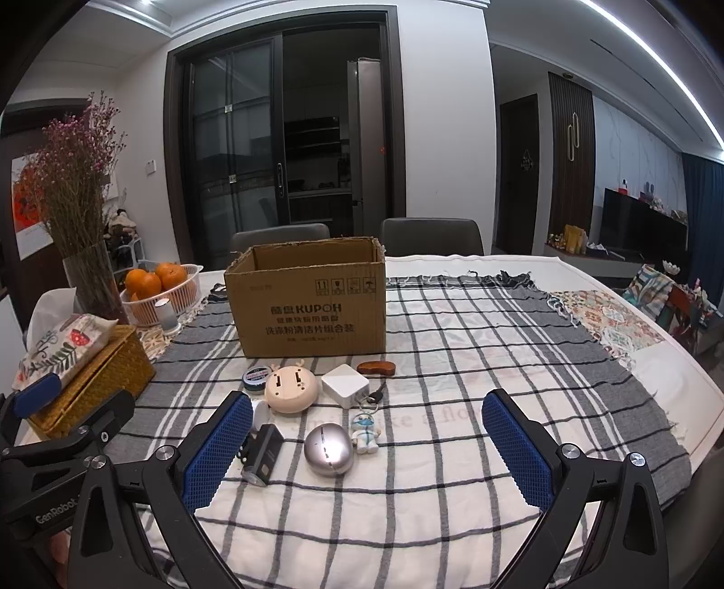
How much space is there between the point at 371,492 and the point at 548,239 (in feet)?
10.135

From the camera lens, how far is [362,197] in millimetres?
1775

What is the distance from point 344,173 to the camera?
3425 mm

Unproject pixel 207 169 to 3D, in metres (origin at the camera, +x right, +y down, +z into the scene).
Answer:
(-1.071, -0.957, 1.477)

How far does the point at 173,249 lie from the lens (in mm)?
1601

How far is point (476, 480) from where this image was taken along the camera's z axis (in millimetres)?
233

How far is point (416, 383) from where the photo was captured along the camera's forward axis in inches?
14.79

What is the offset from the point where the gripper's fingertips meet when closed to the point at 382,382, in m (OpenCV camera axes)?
(0.021, 0.062, 0.251)

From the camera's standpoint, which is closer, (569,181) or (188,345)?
(188,345)

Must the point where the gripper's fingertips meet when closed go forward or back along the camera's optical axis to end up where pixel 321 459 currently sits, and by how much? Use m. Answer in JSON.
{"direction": "forward", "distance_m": 0.117}

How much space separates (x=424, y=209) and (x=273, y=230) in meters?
1.039

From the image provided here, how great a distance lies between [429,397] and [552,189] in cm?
292.7

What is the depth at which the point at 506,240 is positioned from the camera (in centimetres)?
340.2

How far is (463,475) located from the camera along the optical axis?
0.242 m

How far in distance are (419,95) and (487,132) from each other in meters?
0.473

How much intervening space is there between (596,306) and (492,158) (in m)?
1.320

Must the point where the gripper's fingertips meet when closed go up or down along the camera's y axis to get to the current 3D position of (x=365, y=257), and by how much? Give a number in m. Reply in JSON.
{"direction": "up", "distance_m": 0.135}

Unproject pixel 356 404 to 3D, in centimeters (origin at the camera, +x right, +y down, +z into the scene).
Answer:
(-1.2, 11.9, 34.3)

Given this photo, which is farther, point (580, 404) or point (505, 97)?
point (505, 97)

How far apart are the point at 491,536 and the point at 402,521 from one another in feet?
0.287

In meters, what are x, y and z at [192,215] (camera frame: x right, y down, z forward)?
(-1.232, -0.683, 1.612)

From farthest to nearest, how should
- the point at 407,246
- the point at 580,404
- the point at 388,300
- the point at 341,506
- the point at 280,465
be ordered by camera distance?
1. the point at 407,246
2. the point at 388,300
3. the point at 580,404
4. the point at 280,465
5. the point at 341,506

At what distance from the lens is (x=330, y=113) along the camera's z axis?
294.6 cm

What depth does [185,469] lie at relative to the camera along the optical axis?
5.8 cm

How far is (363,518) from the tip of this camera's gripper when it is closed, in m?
0.175

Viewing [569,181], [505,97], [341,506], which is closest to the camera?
[341,506]
